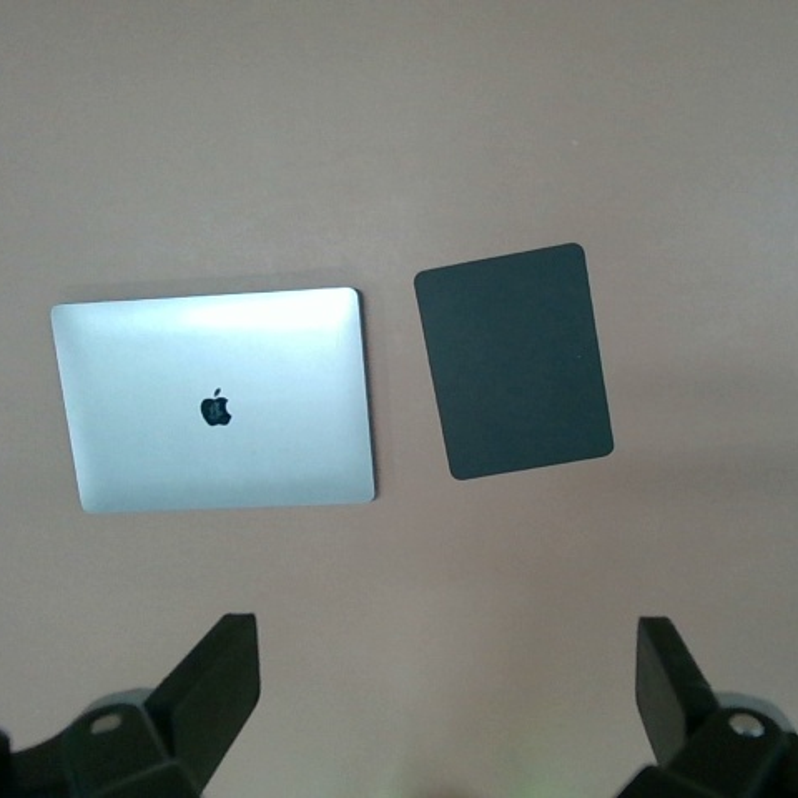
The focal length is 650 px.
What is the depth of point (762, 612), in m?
0.661
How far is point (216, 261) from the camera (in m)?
0.619
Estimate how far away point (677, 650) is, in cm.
13.3
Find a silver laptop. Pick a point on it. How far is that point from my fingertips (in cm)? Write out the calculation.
Where the fingertips would meet: at (446, 649), depth ≈ 16.4 cm
Silver laptop: at (206, 403), depth ≈ 63.3 cm
Ahead = object depth - fingertip depth = 63.3 - 16.4 = 46.9 cm
Right of the fingertips ≈ -26.6 cm
Down from the fingertips ≈ -6.5 cm
Straight-line distance = sqrt(ahead^2 + right^2 + down^2) = sqrt(46.9^2 + (-26.6)^2 + (-6.5)^2) = 54.3 cm
